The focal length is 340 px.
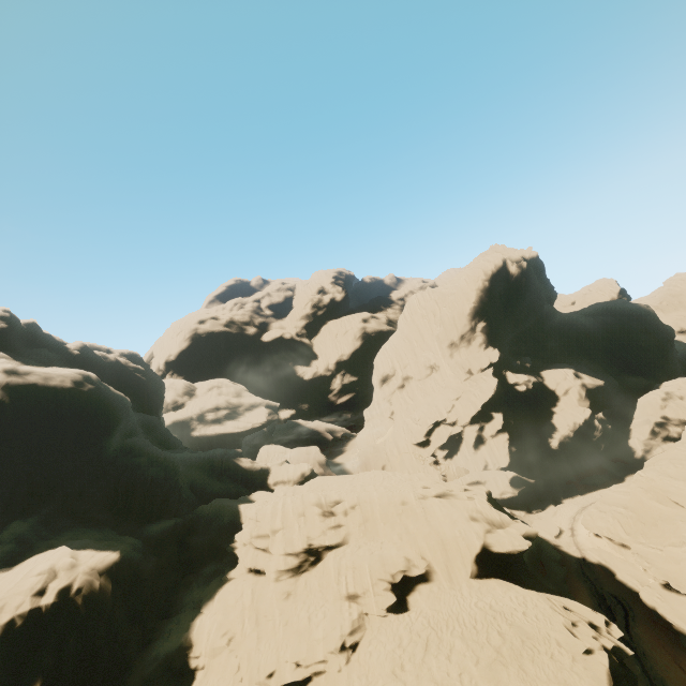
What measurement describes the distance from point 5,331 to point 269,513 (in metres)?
38.0

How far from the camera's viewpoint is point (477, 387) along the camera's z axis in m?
62.1

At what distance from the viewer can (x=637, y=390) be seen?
63.8 m

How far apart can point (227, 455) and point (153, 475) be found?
57.7 feet

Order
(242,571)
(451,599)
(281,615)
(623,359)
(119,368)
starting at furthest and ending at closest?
1. (623,359)
2. (119,368)
3. (242,571)
4. (281,615)
5. (451,599)

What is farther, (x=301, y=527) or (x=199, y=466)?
(x=199, y=466)

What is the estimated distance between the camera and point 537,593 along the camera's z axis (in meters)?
20.3

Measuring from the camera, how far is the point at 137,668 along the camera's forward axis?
19.8 m

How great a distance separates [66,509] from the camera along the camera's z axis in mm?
28922

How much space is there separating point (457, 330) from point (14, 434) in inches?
2609

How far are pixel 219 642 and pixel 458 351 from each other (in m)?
61.5

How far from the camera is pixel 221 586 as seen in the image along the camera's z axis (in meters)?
24.9

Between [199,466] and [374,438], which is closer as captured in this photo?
[199,466]

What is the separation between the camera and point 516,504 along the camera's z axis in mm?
52938

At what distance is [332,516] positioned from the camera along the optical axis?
28594 millimetres

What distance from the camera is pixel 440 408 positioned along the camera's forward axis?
64.6 meters

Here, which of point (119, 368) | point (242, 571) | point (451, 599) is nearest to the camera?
point (451, 599)

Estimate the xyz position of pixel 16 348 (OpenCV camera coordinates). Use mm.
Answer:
(-38062, 688, 40000)

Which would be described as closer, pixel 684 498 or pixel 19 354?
pixel 684 498

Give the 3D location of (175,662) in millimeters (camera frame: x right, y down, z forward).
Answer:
(-9774, 18642, 19984)

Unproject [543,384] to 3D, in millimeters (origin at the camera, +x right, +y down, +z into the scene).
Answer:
(36273, 7448, 61906)

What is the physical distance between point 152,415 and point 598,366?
82290 mm

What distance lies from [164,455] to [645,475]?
53.6 meters
